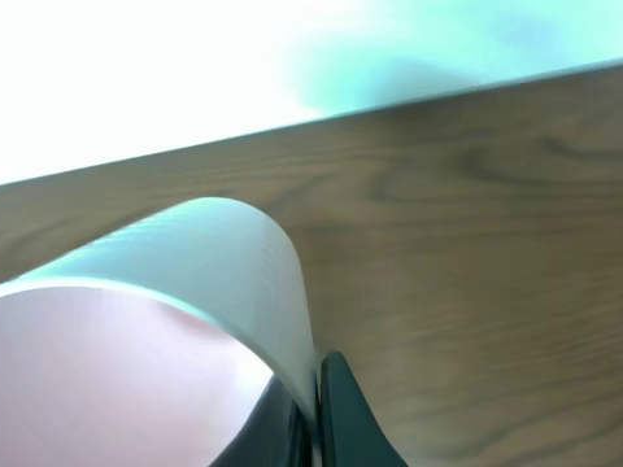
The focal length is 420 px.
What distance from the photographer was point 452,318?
383mm

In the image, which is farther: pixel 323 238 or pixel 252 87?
pixel 323 238

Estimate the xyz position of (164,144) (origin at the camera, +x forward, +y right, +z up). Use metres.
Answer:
(0.492, -0.173, 0.105)

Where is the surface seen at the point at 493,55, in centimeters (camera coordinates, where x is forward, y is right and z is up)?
(38.3, 16.7, 16.3)

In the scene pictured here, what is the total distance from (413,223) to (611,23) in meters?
0.239

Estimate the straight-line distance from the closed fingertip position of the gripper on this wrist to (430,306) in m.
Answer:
0.317

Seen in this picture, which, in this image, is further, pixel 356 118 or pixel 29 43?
pixel 356 118

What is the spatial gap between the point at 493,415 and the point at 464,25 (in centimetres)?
32.7

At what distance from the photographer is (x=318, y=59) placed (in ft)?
1.213

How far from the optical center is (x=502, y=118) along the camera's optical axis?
16.60 inches

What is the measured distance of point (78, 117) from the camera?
0.418 metres

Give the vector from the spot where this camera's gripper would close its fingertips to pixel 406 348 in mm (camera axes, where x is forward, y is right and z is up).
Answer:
(290, 88, -70)

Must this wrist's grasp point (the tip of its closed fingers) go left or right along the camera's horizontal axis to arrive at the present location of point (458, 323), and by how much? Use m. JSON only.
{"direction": "right", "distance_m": 0.134}

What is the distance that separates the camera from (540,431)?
0.345m

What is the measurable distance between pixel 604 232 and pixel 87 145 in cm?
53.5

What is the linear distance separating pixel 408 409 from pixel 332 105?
0.306 m

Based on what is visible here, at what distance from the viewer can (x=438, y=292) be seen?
1.286 feet

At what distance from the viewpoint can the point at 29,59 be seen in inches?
13.16

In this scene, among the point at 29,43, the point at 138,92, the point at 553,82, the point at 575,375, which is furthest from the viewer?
the point at 553,82

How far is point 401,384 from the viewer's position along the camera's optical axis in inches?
14.88

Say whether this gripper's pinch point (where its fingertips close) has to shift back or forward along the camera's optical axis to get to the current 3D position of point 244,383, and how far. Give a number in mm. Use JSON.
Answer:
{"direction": "forward", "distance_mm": 55}

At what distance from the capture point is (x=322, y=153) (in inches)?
17.96

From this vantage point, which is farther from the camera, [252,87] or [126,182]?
[126,182]

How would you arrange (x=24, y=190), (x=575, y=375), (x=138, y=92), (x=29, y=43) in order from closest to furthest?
1. (x=29, y=43)
2. (x=575, y=375)
3. (x=138, y=92)
4. (x=24, y=190)

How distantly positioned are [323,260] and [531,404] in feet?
0.722

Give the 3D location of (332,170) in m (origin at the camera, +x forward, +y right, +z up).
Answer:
(0.448, 0.023, 0.067)

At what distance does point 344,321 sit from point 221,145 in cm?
24.5
